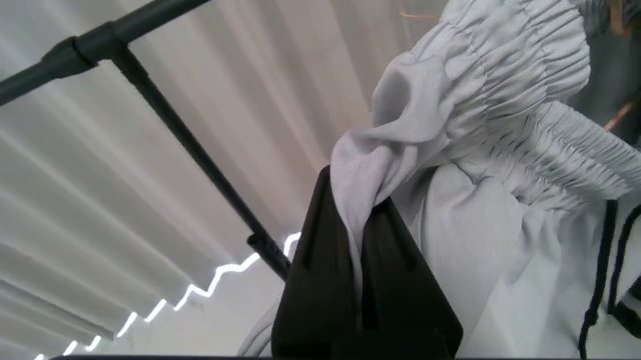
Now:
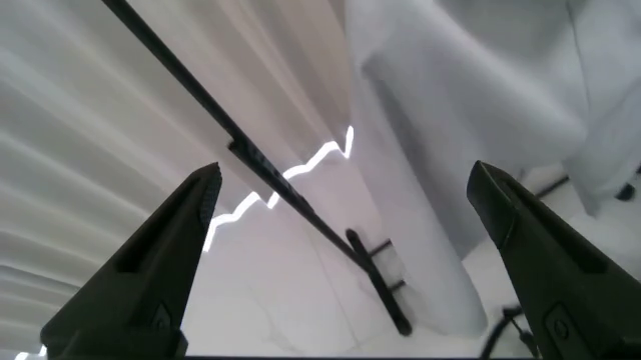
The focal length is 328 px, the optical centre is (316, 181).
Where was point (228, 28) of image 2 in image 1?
[268, 104]
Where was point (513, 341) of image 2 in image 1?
out of view
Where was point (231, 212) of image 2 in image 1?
[239, 265]
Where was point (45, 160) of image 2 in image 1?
[79, 198]
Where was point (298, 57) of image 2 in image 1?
[328, 134]
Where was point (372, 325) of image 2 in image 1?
out of view
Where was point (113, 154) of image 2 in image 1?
[141, 199]
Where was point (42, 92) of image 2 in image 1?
[93, 141]
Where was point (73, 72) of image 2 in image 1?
[124, 127]
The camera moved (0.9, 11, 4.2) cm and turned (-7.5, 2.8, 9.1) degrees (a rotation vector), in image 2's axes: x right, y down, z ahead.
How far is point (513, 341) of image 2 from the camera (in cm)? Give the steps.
Same point in image 1: out of view, so can't triangulate
Depth: about 85.7 cm
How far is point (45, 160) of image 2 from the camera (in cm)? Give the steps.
Same point in image 1: (79, 198)
Lens distortion: small
Corrected for the turn = (79, 198) rotated by (7.5, -2.8, -9.1) degrees = (58, 195)
Disparity in y = 195 - 160 = 35 px
Pixels from centre = 195 - 181 = 14 px
Depth = (focal length * move down - pixels from centre * move ahead) / disparity = (328 * 11 - 14 * 4.2) / 35 = (3608 - 58.8) / 35 = 3549.2 / 35 = 101.4 cm
